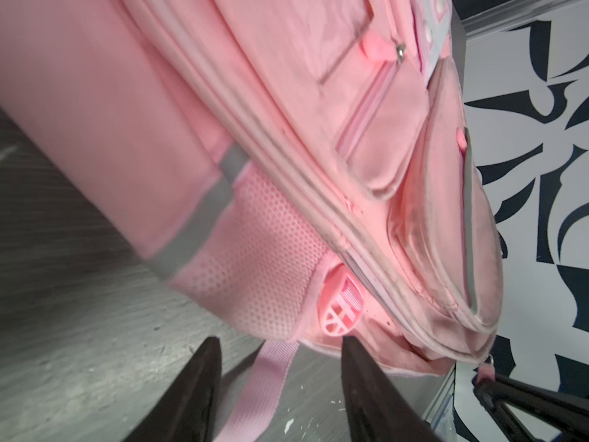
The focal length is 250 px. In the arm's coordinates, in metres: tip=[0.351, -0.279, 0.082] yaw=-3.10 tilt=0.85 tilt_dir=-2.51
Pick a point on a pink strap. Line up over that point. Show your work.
Pink strap: at (258, 401)
Where the gripper would land: (194, 305)
Offset right in the image ≈ 0.043 m
Offset up in the image ≈ -0.073 m
Image right, in the arm's axes = (cos(yaw), sin(yaw)) = (cos(-3.10), sin(-3.10)) = (-0.999, -0.042)
Image up, in the arm's axes = (-sin(yaw), cos(yaw)) = (0.042, -0.999)
Move = offset right × image right + offset up × image up = 0.043 × (-0.999, -0.042) + (-0.073) × (0.042, -0.999) = (-0.046, 0.071) m
New position = tip + move = (0.351, -0.279) + (-0.046, 0.071) = (0.305, -0.208) m
Distance to move = √((-0.046)² + 0.071²) = 0.085 m
Already lined up (within 0.02 m)? 0.085 ≥ 0.02, so no
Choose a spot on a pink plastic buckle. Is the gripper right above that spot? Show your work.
Pink plastic buckle: at (342, 295)
Where the gripper would land: (194, 305)
Offset right in the image ≈ 0.057 m
Offset up in the image ≈ 0.007 m
Image right, in the arm's axes = (cos(yaw), sin(yaw)) = (cos(-3.10), sin(-3.10)) = (-0.999, -0.042)
Image up, in the arm's axes = (-sin(yaw), cos(yaw)) = (0.042, -0.999)
Move = offset right × image right + offset up × image up = 0.057 × (-0.999, -0.042) + 0.007 × (0.042, -0.999) = (-0.057, -0.009) m
New position = tip + move = (0.351, -0.279) + (-0.057, -0.009) = (0.294, -0.288) m
Distance to move = √((-0.057)² + (-0.009)²) = 0.058 m
Lined up (within 0.02 m)? 0.058 ≥ 0.02, so no
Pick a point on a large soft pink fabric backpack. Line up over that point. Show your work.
Large soft pink fabric backpack: at (258, 132)
Where the gripper would land: (194, 305)
Offset right in the image ≈ -0.003 m
Offset up in the image ≈ 0.079 m
Image right, in the arm's axes = (cos(yaw), sin(yaw)) = (cos(-3.10), sin(-3.10)) = (-0.999, -0.042)
Image up, in the arm's axes = (-sin(yaw), cos(yaw)) = (0.042, -0.999)
Move = offset right × image right + offset up × image up = -0.003 × (-0.999, -0.042) + 0.079 × (0.042, -0.999) = (0.006, -0.079) m
New position = tip + move = (0.351, -0.279) + (0.006, -0.079) = (0.357, -0.358) m
Distance to move = √(0.006² + (-0.079)²) = 0.079 m
Already lined up (within 0.02 m)? 0.079 ≥ 0.02, so no
